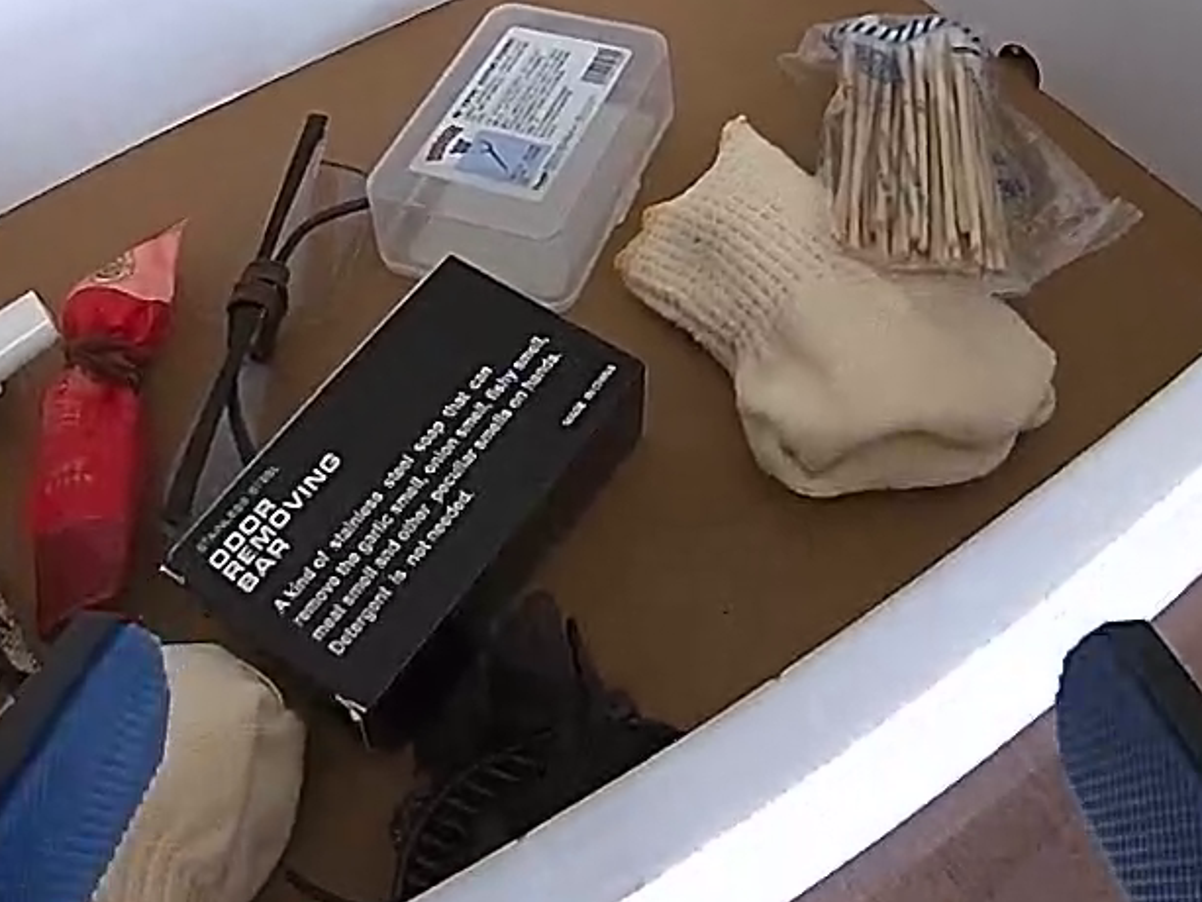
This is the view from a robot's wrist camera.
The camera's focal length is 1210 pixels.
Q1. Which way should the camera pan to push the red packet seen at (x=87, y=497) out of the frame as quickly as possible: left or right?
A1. right

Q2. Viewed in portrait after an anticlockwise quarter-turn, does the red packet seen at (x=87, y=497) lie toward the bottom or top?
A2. bottom

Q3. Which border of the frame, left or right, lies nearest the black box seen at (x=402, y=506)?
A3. left

